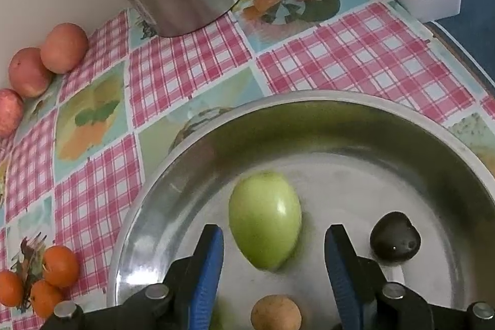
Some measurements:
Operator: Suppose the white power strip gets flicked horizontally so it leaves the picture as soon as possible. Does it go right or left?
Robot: Right.
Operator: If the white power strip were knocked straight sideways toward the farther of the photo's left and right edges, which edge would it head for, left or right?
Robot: Left.
